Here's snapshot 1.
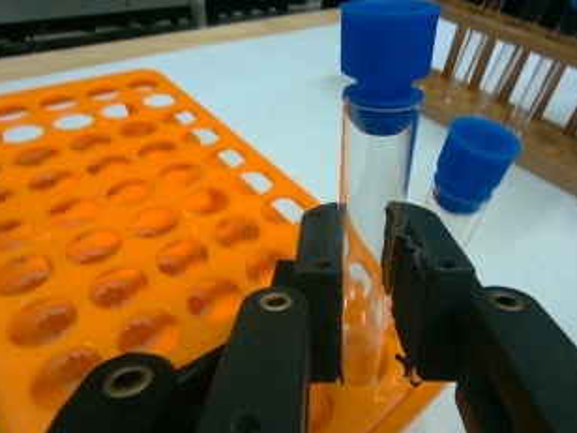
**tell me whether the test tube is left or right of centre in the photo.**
right

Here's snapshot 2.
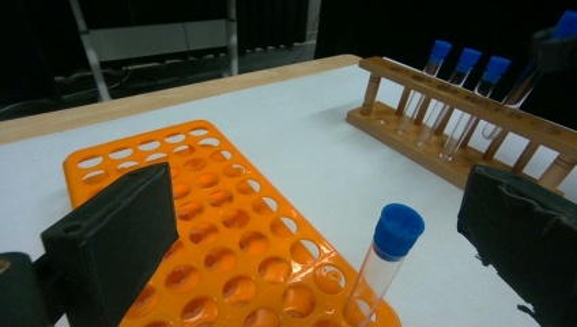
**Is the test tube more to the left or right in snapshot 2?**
right

